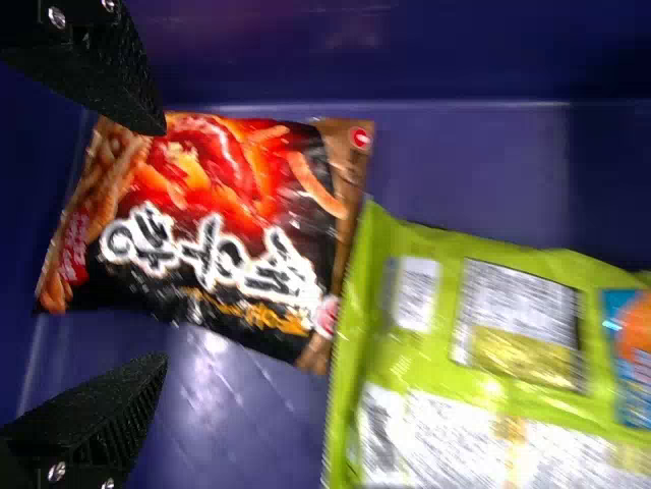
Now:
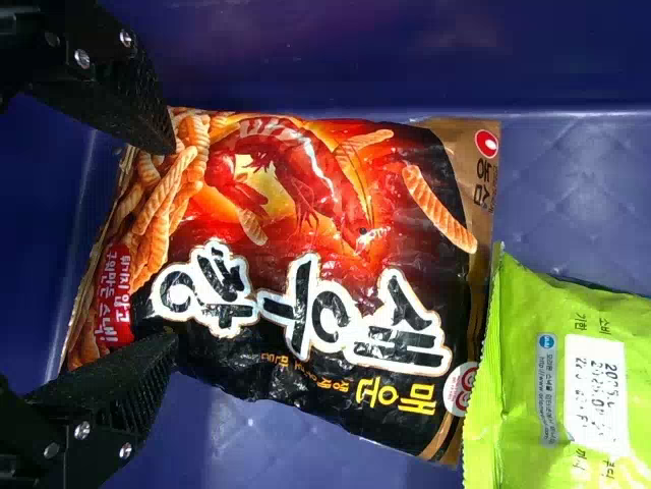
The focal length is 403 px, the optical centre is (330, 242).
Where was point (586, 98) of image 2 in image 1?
[454, 92]
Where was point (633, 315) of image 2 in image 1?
[451, 243]
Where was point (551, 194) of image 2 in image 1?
[428, 166]
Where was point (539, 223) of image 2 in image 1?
[417, 188]
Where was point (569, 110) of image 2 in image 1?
[444, 102]
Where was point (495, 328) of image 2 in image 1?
[362, 257]
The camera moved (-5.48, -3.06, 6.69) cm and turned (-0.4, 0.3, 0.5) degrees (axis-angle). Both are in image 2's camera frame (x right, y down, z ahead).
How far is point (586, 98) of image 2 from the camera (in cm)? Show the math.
Match in image 1: (454, 92)
Lens distortion: small
With the camera's turn undone = (454, 92) rotated by (0.4, -0.3, -0.5) degrees = (451, 88)
Shift in x = 451 - 586 = -135 px
Pixels from centre = 451 - 330 = 121 px
Depth = (focal length * move right - pixels from centre * move ahead) / shift = (403 * (-5.48) - 121 * 6.69) / (-135) = (-2208.44 - 809.49) / (-135) = -3017.93 / (-135) = 22.4 cm
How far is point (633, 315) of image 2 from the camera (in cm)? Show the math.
Match in image 1: (451, 243)
Lens distortion: small
With the camera's turn undone = (451, 243) rotated by (0.4, -0.3, -0.5) degrees = (449, 239)
Shift in x = 449 - 633 = -184 px
Pixels from centre = 449 - 330 = 119 px
Depth = (focal length * move right - pixels from centre * move ahead) / shift = (403 * (-5.48) - 119 * 6.69) / (-184) = (-2208.44 - 796.11) / (-184) = -3004.55 / (-184) = 16.3 cm
